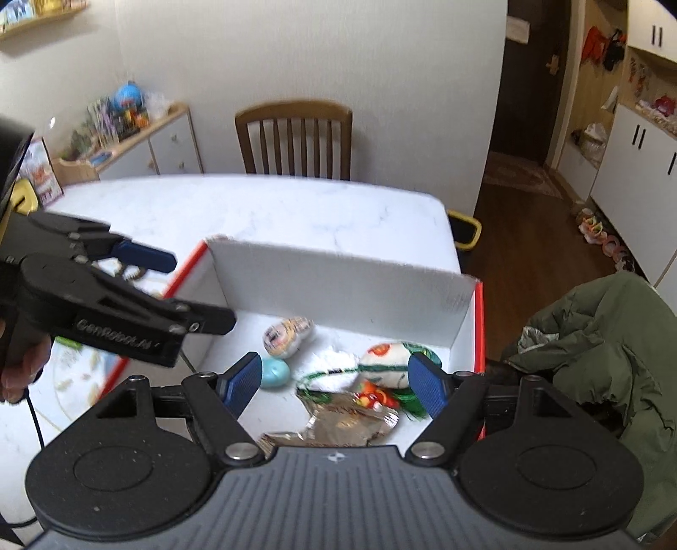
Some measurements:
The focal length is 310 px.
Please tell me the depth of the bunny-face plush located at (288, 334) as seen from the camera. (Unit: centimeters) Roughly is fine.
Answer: Around 31cm.
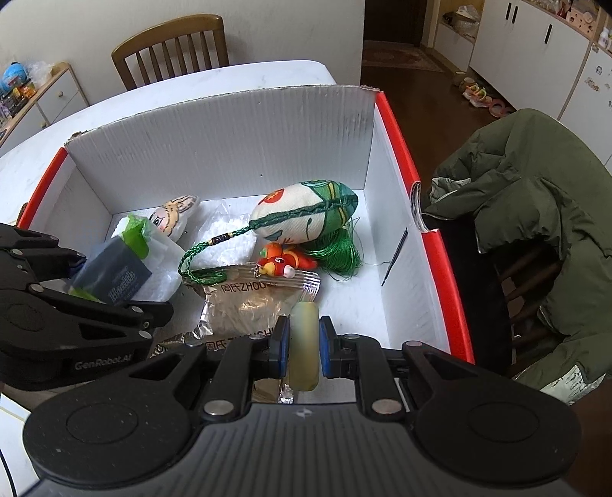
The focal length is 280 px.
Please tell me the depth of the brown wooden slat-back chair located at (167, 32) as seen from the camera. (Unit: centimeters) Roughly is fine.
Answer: Around 70cm.
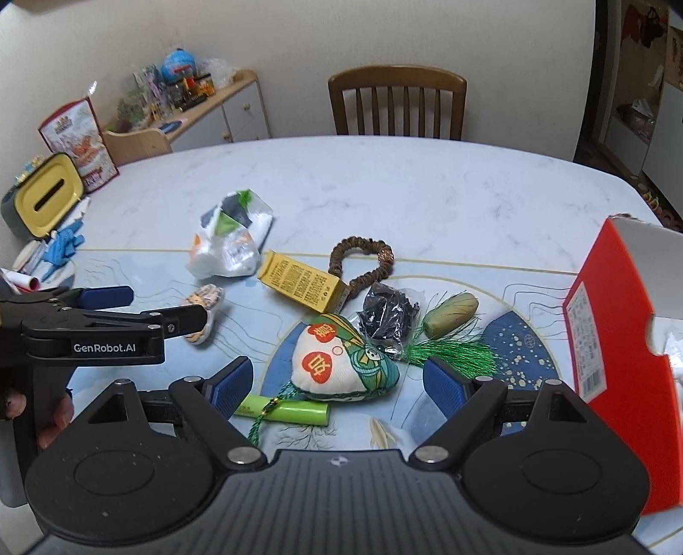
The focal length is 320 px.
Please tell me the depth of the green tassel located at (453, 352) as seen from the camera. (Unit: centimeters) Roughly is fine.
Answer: Around 23cm.
